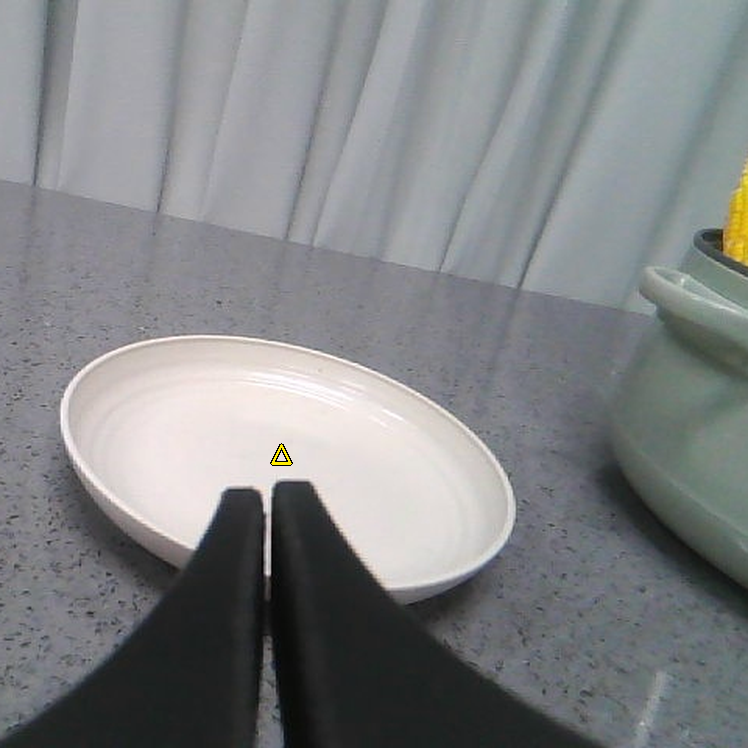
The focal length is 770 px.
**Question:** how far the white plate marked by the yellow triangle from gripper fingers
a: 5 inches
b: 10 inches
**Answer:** b

